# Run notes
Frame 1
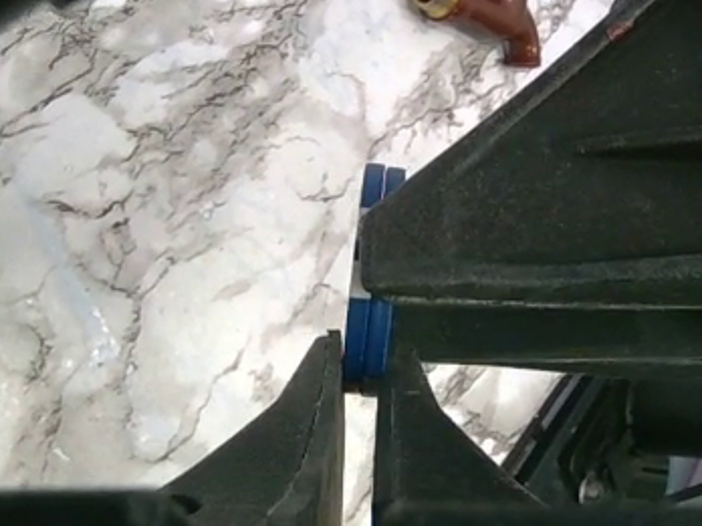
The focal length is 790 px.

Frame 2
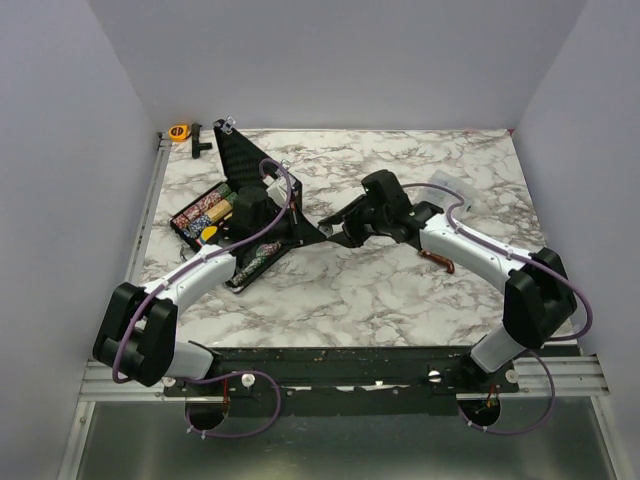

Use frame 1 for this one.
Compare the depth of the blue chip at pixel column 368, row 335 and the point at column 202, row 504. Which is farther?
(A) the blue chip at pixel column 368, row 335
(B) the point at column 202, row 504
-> A
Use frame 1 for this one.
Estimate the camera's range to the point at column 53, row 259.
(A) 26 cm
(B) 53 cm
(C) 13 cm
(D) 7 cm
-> A
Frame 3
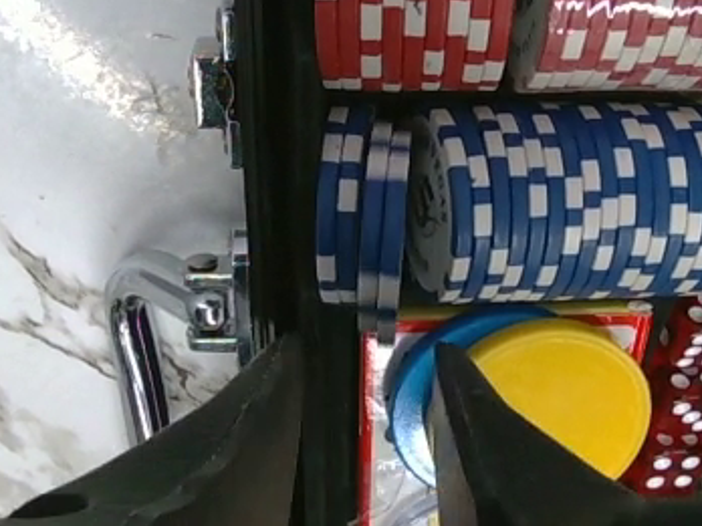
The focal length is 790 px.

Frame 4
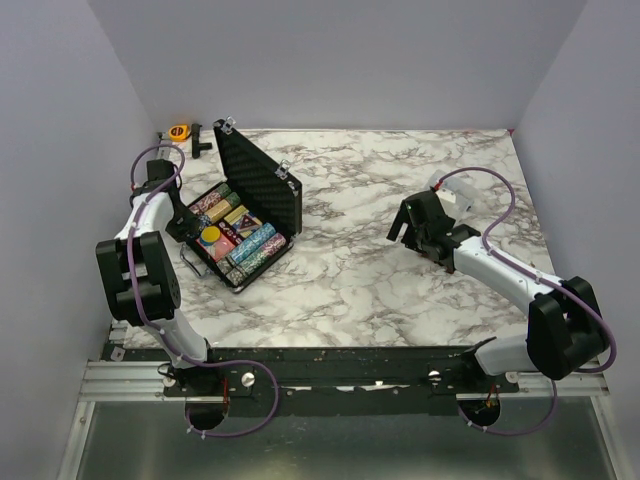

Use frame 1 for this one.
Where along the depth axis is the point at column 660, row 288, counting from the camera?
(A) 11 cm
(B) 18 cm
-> A
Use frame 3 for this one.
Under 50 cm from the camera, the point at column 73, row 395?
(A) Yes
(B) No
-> A
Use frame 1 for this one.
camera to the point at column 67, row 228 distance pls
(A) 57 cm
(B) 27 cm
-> B
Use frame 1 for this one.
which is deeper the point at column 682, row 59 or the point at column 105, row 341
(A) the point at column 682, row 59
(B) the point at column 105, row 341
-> B
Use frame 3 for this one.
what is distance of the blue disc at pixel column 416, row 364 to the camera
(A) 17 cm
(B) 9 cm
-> A
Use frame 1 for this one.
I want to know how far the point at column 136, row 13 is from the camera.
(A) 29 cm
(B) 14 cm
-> A
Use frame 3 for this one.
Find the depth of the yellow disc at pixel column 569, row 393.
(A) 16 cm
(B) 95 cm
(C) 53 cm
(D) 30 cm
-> A
